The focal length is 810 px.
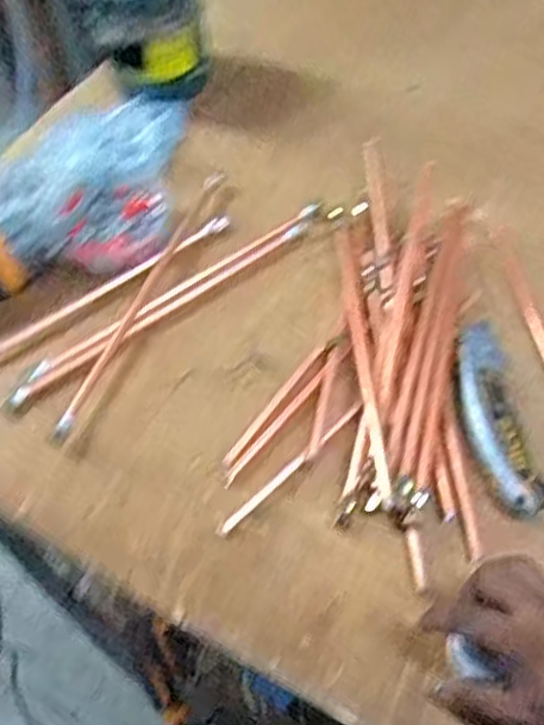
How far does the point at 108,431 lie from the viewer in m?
0.639

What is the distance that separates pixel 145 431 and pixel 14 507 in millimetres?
112

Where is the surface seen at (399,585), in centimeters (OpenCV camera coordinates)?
(8.8, 15.5, 55.5)

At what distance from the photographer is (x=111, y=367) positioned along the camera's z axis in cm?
67.0

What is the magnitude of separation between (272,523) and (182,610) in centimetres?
8.9

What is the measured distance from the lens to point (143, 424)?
64.3cm

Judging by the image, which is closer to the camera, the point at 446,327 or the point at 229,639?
the point at 229,639

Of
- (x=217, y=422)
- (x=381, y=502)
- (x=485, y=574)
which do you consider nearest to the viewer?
(x=485, y=574)

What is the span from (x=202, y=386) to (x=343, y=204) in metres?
0.232

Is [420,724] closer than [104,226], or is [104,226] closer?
[420,724]

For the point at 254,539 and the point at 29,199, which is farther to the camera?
the point at 29,199

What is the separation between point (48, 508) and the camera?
23.61 inches

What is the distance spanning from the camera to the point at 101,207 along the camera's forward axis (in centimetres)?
75.7

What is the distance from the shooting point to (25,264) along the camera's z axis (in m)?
0.710

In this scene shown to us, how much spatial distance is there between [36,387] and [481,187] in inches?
17.22

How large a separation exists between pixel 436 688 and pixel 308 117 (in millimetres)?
588

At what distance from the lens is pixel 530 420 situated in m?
0.613

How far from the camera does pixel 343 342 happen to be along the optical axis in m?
0.652

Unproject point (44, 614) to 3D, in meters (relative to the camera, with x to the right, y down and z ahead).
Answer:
(-0.375, 0.417, 1.332)

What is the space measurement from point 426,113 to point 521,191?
0.445ft

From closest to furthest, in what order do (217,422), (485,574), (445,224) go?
(485,574) < (217,422) < (445,224)

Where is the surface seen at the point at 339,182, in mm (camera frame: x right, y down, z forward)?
(64, -168, 771)

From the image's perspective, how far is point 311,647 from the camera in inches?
21.04
